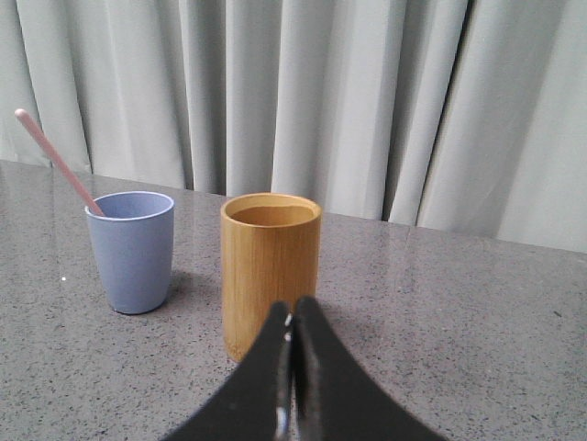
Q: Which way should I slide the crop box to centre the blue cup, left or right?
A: left
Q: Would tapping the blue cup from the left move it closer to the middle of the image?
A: yes
